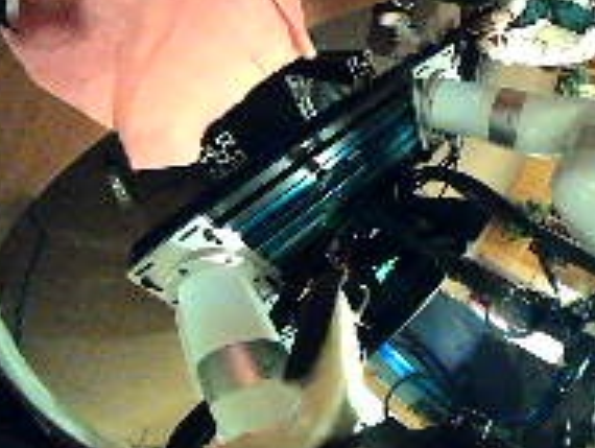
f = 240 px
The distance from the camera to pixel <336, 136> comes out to 0.294 meters.
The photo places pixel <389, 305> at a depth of 0.316 meters.
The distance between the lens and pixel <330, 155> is 0.300 meters.
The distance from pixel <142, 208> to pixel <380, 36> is 1.303 meters.
